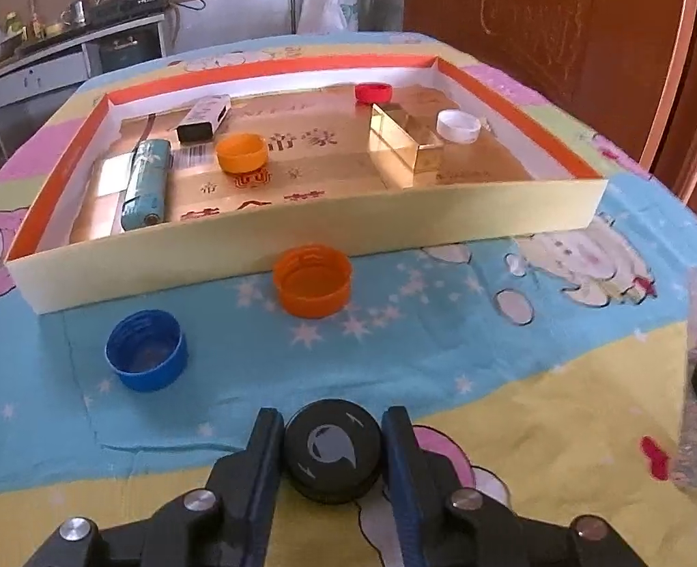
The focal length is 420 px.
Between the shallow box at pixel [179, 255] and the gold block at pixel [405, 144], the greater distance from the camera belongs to the gold block.
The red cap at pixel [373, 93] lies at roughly 310 millimetres from the camera.
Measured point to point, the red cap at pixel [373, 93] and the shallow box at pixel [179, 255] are 224 millimetres apart.
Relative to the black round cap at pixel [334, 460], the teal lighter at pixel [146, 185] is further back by 103 millimetres.
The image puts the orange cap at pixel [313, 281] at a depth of 169 millimetres.
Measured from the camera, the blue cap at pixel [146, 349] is 142 millimetres away.
